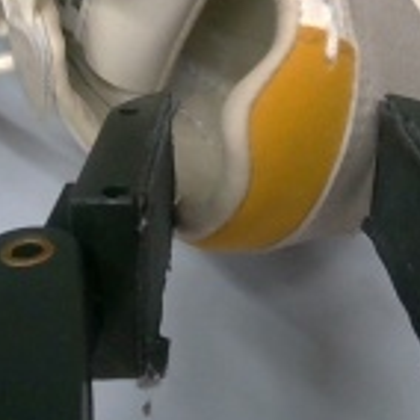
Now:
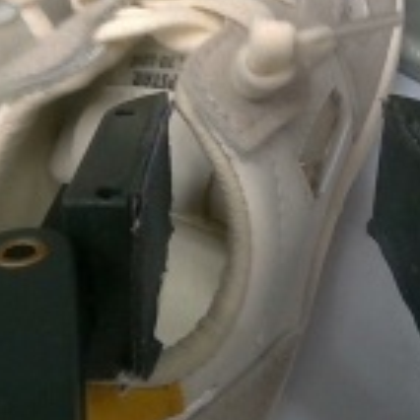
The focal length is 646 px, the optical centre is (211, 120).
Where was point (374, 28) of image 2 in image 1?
out of view
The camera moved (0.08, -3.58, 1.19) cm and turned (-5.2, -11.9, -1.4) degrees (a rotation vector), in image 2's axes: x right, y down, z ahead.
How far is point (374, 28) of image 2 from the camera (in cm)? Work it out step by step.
Match in image 1: out of view, so can't triangulate
Depth by eye ≈ 14.0 cm
